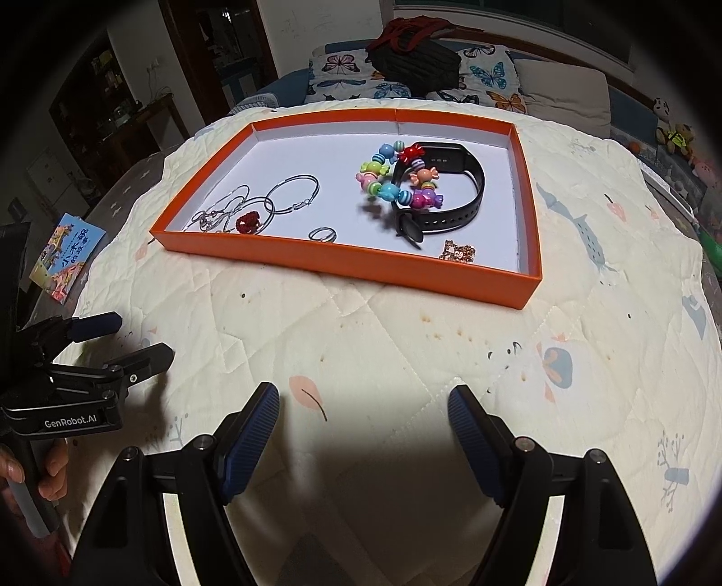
With the spot at x=370, y=427 as zero, what's the depth of the spot at x=498, y=129? Reply in plain English.
=> Around 7.5 centimeters, I think.
depth check: the spot at x=562, y=219 beyond the spot at x=299, y=112?
=> Nope
Hey, which is nearer the camera, the spot at x=315, y=208 or the spot at x=488, y=426? Reply in plain English.
=> The spot at x=488, y=426 is closer to the camera.
